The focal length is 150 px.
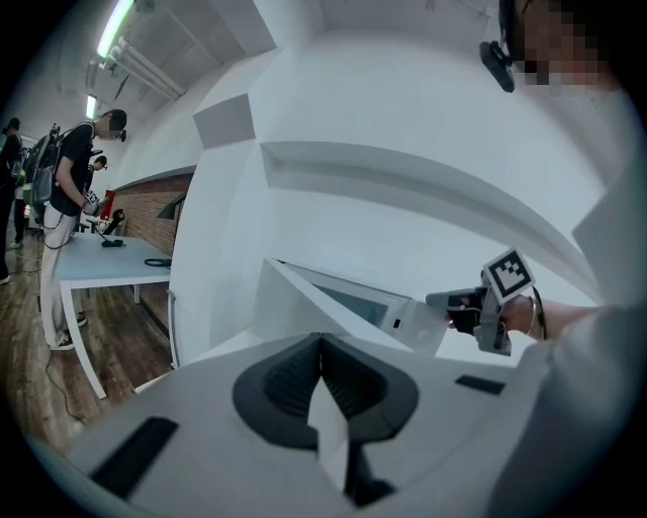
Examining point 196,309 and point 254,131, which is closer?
point 254,131

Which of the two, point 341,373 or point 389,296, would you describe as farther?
point 389,296

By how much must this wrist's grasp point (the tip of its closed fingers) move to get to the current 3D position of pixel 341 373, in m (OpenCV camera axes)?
(0.003, 0.016, -0.031)

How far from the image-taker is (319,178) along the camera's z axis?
65.8 centimetres

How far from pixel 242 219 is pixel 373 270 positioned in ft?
1.971

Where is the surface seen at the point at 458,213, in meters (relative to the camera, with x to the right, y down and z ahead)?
(0.602, -0.201, 0.531)

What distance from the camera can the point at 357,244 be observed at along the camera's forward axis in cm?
61.9

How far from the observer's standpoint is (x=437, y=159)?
40.5 cm

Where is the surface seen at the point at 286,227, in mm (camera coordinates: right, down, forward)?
(-168, -148, 684)

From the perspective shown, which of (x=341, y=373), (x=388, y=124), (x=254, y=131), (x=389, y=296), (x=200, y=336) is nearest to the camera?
(x=341, y=373)

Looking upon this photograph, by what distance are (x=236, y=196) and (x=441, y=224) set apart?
33.99 inches

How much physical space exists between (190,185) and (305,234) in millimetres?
691

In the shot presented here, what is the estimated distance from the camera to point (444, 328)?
25.6cm

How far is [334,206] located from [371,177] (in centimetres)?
21.6

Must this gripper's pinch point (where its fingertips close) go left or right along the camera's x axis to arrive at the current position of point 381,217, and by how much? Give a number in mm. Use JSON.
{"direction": "right", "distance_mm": 238}

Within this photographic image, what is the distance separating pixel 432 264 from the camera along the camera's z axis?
555 mm

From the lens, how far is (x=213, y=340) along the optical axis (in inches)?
22.21

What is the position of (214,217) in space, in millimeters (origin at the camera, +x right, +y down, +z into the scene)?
(-455, -178, 551)

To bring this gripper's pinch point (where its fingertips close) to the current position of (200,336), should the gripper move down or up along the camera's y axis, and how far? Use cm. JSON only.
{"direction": "down", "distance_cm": 31.1}

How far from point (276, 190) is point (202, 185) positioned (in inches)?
14.69

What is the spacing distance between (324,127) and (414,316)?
0.692 meters

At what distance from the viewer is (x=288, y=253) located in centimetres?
67.8

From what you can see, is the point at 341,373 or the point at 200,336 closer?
the point at 341,373

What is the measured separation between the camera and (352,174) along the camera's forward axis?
2.060 ft

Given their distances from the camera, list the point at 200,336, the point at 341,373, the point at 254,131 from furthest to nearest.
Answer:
the point at 200,336, the point at 254,131, the point at 341,373

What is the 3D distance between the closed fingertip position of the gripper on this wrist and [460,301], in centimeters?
23.6

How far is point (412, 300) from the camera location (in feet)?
0.950
